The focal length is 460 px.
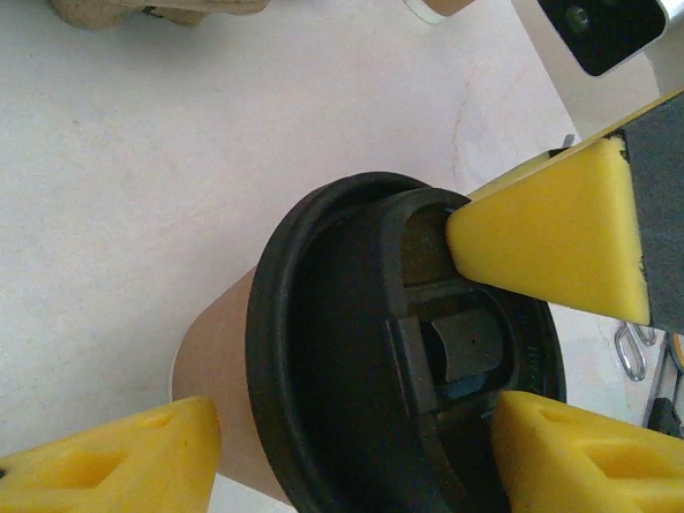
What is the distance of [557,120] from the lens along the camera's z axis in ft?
1.586

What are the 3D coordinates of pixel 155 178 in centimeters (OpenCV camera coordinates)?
(-7.1, -3.0, 17.2)

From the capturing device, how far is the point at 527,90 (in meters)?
0.451

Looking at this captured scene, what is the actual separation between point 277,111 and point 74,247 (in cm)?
11.6

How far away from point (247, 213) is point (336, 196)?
0.105 metres

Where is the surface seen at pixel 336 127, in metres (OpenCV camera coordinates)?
(-0.003, -0.070, 0.247)

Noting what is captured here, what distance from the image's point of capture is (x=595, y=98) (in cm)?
54.8

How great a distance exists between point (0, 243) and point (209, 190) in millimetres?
73

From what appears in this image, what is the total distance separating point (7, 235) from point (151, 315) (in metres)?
0.049

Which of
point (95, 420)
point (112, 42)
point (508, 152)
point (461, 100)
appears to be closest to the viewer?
point (95, 420)

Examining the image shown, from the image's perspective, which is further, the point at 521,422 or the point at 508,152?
the point at 508,152

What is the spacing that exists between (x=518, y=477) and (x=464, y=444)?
0.42 inches

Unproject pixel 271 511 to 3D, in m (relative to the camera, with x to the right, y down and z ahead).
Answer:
(-0.025, 0.091, 0.162)

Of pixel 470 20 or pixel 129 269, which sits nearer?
pixel 129 269

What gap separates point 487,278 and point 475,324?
0.010 metres

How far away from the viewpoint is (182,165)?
0.181m

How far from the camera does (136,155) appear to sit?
17.0cm

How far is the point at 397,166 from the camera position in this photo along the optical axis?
271 mm

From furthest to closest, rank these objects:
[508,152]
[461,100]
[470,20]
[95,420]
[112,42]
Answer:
[470,20] → [508,152] → [461,100] → [112,42] → [95,420]

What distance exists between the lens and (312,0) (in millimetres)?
267

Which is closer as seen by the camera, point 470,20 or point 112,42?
point 112,42

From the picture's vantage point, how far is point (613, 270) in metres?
0.079

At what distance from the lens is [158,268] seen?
0.534 feet
